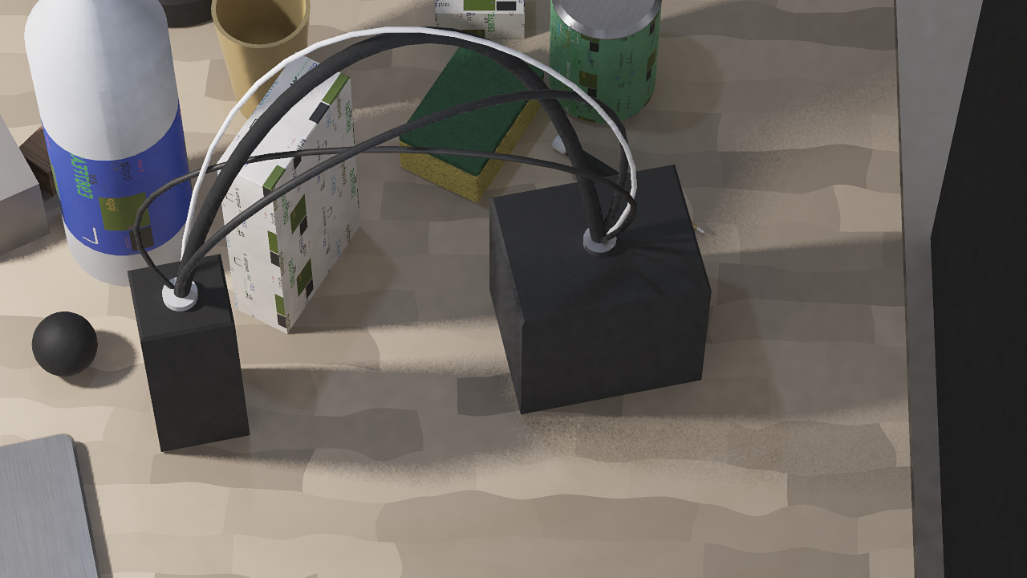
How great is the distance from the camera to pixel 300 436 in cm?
212.5

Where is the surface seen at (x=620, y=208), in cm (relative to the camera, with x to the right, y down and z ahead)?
(6.8, -5.1, 207.5)

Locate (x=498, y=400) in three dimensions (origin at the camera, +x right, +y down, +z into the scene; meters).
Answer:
(-0.010, 0.073, 2.140)

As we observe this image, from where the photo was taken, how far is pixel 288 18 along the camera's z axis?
87.13 inches

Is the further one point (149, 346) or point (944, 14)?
point (944, 14)

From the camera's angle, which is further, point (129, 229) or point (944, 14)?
point (944, 14)

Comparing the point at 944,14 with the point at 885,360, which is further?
the point at 944,14

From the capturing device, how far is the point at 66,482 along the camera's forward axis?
2.09 meters

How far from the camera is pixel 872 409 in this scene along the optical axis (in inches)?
84.17

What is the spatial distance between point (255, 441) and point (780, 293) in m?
0.36

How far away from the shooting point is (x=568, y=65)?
2201mm

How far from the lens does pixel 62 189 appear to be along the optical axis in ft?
6.92

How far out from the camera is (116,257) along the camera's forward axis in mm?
2150

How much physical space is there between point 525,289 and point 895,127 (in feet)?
1.14

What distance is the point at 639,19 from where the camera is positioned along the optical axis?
7.089 ft

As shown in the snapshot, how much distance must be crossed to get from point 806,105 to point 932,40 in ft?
3.21

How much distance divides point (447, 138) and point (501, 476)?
0.791ft

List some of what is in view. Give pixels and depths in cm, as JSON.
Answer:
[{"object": "can", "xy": [605, 53], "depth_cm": 217.2}, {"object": "sponge", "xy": [468, 128], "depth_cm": 220.1}]
